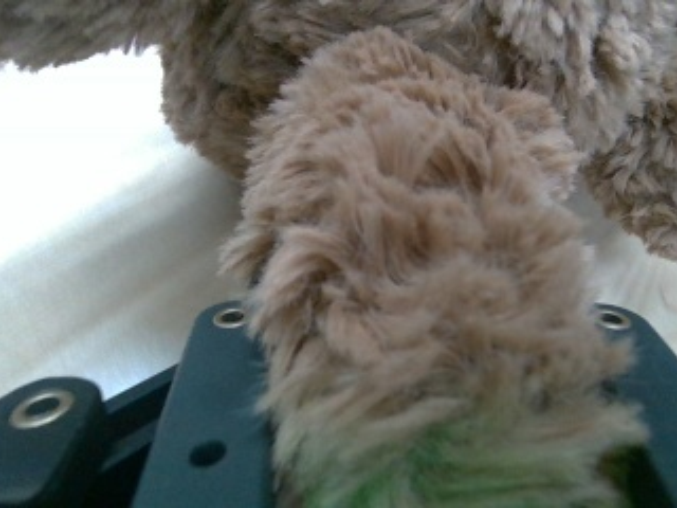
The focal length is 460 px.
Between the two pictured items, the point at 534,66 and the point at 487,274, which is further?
the point at 534,66

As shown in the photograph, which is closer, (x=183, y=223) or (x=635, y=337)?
(x=635, y=337)

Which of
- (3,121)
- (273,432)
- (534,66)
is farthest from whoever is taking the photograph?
(3,121)

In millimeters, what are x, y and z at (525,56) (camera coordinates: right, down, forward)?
(39, -41, 92)

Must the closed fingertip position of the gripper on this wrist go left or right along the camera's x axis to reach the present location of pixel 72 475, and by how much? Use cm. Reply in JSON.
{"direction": "left", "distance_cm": 4.4}

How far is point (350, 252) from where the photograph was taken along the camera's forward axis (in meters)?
0.067

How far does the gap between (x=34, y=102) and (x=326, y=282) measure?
0.639 ft

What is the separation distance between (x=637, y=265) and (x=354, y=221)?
0.163 meters

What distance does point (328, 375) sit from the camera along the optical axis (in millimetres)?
61

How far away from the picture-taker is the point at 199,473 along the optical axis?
2.11 inches

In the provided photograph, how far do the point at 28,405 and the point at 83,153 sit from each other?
0.149 meters

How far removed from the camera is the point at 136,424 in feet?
0.241

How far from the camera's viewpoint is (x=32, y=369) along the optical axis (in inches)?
5.75

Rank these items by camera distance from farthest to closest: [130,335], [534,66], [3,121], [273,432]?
[3,121], [130,335], [534,66], [273,432]

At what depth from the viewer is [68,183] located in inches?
7.10

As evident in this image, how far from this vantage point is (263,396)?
0.211 feet

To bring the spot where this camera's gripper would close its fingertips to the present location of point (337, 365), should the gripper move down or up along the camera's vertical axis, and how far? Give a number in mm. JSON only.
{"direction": "down", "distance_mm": 19}

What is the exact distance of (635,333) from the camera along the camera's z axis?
0.074m

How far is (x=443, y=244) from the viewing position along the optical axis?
0.213 feet

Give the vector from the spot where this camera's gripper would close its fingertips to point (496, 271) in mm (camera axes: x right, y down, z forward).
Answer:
(11, 7, -44)

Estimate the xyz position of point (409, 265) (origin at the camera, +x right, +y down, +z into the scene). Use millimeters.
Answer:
(10, 2, 65)

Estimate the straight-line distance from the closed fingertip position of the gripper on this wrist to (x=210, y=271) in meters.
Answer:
0.082

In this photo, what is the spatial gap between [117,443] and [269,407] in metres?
0.027

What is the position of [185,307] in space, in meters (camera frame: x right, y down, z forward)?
(-0.051, 0.018, 0.158)

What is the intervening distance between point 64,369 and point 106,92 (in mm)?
122

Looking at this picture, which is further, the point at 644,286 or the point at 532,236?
the point at 644,286

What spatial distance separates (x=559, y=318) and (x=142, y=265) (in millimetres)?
143
